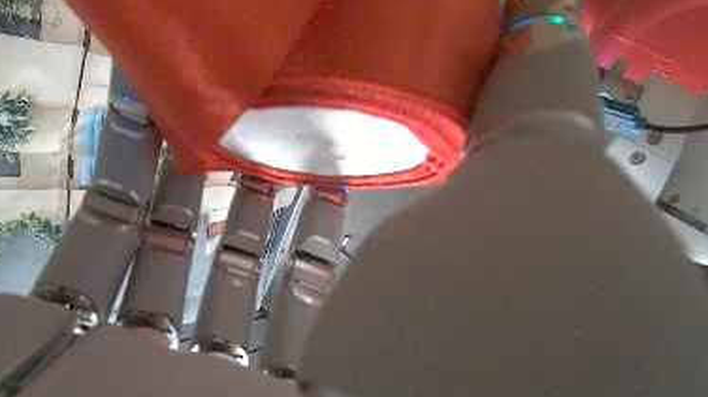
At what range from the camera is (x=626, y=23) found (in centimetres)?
36.0

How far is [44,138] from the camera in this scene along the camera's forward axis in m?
0.56

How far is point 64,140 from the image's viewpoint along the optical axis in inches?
23.36

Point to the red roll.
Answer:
(289,36)

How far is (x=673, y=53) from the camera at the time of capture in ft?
1.17

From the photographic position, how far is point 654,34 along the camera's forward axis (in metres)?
0.35

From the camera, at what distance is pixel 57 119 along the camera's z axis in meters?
0.57

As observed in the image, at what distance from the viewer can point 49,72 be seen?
1.728 feet

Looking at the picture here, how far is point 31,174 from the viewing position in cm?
56.0
